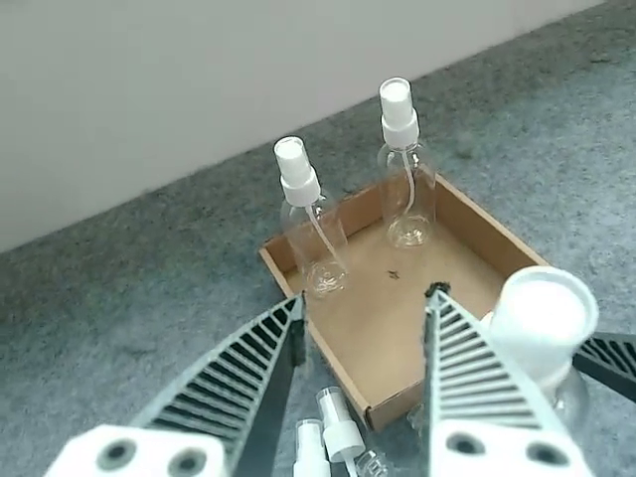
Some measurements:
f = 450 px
Query: Compared with the spot at pixel [478, 352], is the spot at pixel [566, 46] closer to the camera?
Result: Nope.
Query: Compared with the spot at pixel [68, 306], is the spot at pixel [507, 50] closer to the camera?
Result: Nope.
Query: Compared with the spot at pixel [104, 268], is the spot at pixel [258, 156] closer to the camera?
Result: Nope.
